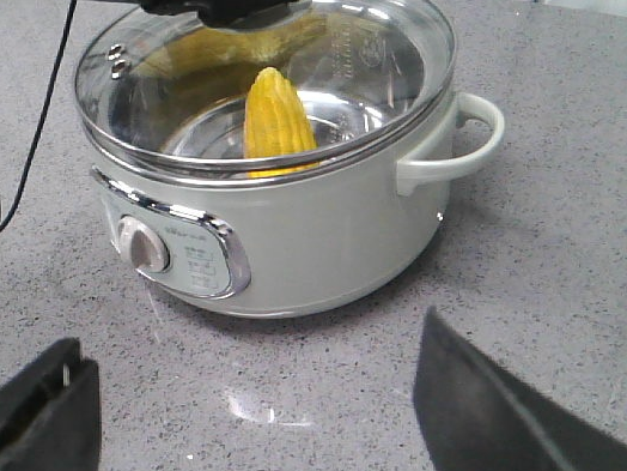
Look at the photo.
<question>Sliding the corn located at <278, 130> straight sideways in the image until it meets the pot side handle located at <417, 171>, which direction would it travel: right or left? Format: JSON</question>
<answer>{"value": "right"}</answer>
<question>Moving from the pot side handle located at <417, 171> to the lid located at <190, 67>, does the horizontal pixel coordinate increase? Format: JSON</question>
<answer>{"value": "no"}</answer>
